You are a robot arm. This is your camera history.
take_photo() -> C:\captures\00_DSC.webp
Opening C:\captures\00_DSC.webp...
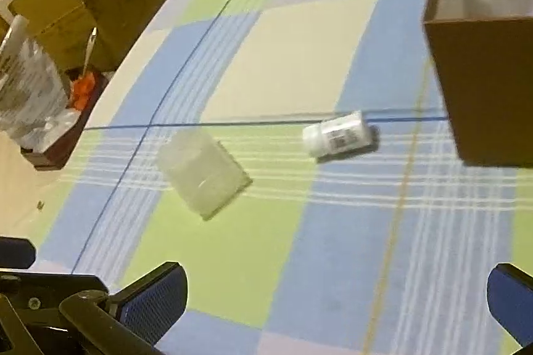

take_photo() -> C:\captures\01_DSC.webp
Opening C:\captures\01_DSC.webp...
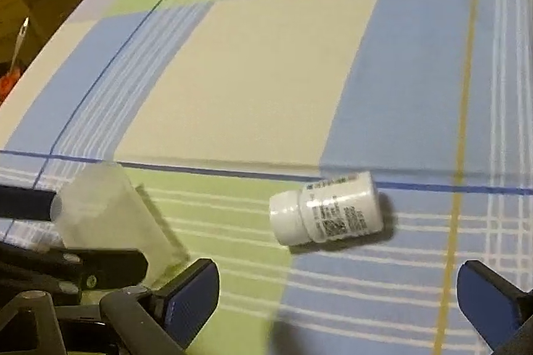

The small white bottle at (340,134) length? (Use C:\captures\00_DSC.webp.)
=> Approximately 5.2 centimetres.
